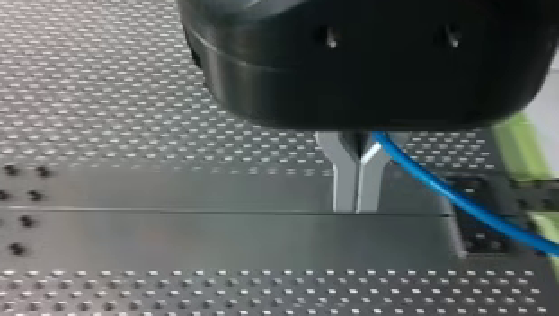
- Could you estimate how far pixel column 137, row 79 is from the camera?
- 66.6 cm
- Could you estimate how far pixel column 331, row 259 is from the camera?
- 51.7 cm
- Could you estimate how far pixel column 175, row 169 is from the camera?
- 57.6 cm
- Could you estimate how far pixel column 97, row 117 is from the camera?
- 61.8 cm
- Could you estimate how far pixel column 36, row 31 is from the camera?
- 70.9 cm
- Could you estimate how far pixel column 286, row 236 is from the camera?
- 53.1 cm
